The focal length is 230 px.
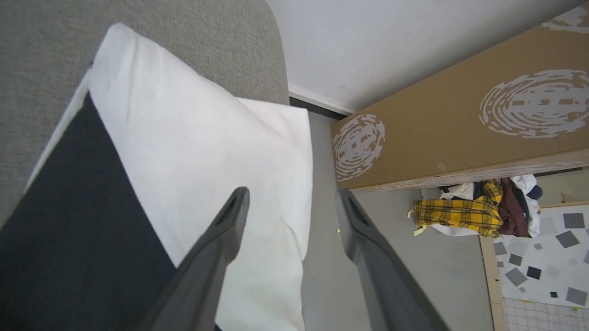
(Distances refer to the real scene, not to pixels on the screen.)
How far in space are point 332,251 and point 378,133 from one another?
1.266ft

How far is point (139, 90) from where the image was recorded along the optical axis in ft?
0.417

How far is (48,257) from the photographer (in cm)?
11.3

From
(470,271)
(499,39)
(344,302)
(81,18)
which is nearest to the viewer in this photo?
(81,18)

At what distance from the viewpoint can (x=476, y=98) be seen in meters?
0.481

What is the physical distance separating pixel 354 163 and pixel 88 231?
0.680m

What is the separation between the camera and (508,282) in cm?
127.4

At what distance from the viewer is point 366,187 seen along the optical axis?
700 mm

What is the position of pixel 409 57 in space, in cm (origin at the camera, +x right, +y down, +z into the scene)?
(29.5, -27.1, 56.2)

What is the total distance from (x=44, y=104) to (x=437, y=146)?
645 millimetres

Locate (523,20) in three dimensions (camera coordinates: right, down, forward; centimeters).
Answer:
(49.6, -31.0, 45.2)

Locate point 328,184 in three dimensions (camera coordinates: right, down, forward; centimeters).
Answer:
(12.1, 6.4, 75.3)

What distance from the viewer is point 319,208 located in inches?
27.81

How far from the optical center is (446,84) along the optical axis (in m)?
0.534

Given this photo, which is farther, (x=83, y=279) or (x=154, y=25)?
(x=154, y=25)

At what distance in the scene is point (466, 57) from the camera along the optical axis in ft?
1.863

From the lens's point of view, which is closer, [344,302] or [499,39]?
[499,39]

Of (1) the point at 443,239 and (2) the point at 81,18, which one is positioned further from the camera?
(1) the point at 443,239

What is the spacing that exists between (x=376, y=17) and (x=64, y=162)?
0.525 m

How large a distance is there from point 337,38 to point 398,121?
28.3cm

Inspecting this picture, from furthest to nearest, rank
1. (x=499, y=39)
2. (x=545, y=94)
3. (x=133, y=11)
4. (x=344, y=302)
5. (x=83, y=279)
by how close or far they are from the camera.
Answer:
1. (x=344, y=302)
2. (x=499, y=39)
3. (x=545, y=94)
4. (x=133, y=11)
5. (x=83, y=279)

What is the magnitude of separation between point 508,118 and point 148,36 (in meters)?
0.600

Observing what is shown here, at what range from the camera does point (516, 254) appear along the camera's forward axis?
1.269 meters
